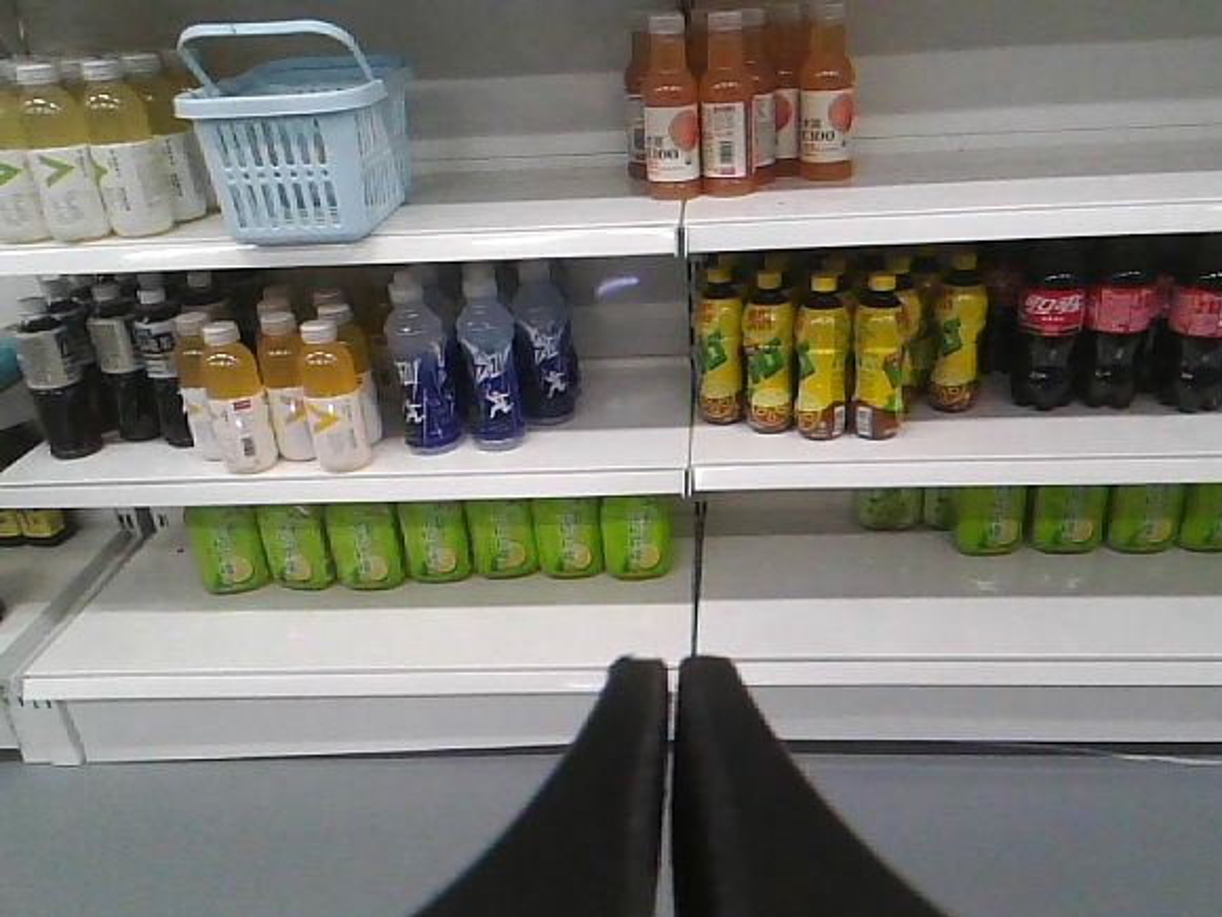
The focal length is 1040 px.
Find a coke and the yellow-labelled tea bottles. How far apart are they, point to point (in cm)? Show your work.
Coke: at (1204, 317), depth ≈ 127.4 cm
Yellow-labelled tea bottles: at (833, 348), depth ≈ 126.0 cm
Offset in the image plane ≈ 45.3 cm
Depth offset = 127.4 - 126.0 = 1.4 cm
Total distance = sqrt(offset in the image plane^2 + depth offset^2) = sqrt(45.3^2 + 1.4^2) = 45.3 cm
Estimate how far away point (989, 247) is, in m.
1.348
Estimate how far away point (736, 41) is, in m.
1.175
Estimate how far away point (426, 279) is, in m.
1.297
